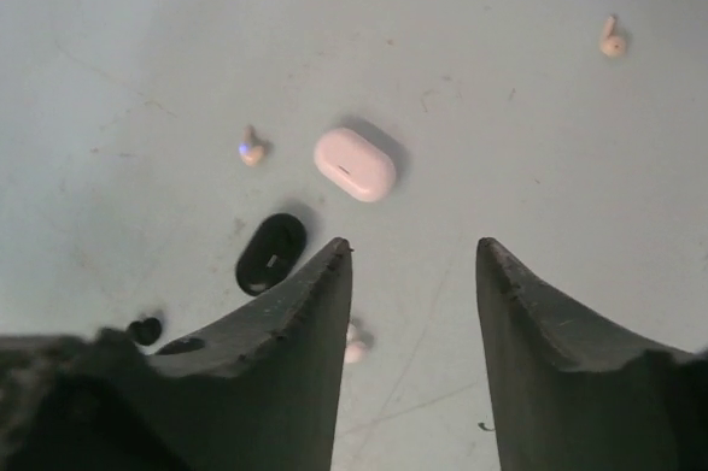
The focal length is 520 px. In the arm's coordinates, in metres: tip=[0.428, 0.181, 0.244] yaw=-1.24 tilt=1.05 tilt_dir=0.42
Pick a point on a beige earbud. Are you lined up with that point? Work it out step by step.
Beige earbud: pixel (614, 42)
Where the gripper would land, going straight down: (470, 260)
Gap right in the image ≈ 0.110 m
Gap up in the image ≈ 0.155 m
Image right, in the arm's axes = (cos(yaw), sin(yaw)) = (cos(-1.24), sin(-1.24)) = (0.325, -0.946)
Image up, in the arm's axes = (-sin(yaw), cos(yaw)) = (0.946, 0.325)
Move = gap right * image right + gap up * image up = 0.110 * (0.325, -0.946) + 0.155 * (0.946, 0.325) = (0.182, -0.054) m
Target = tip + move = (0.428, 0.181) + (0.182, -0.054) = (0.610, 0.127) m
Length of the move = sqrt(0.182^2 + (-0.054)^2) = 0.190 m
Lined up (within 0.02 m)? 0.190 >= 0.02, so no
